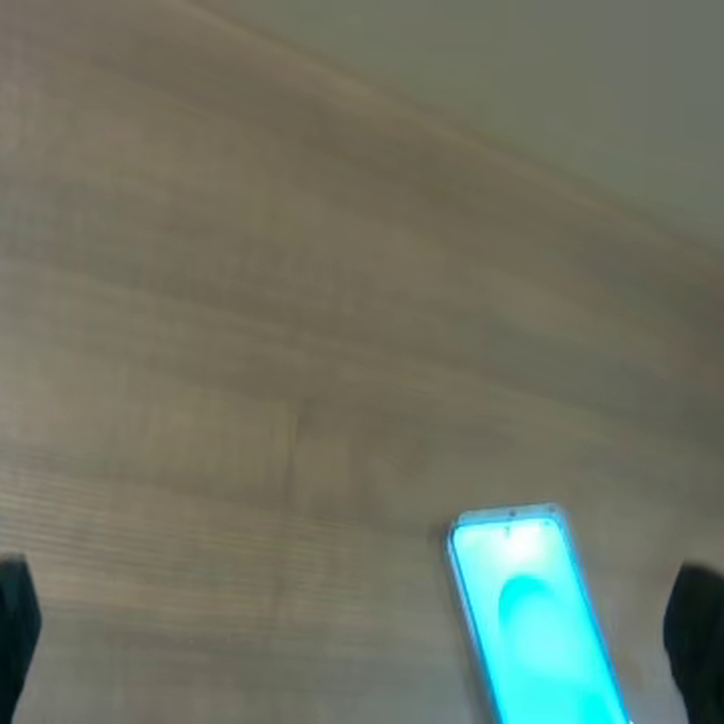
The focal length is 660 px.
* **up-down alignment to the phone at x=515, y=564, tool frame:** 5.7 inches down.
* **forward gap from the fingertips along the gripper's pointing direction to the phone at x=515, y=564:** 6.3 inches.
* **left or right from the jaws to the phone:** Right.
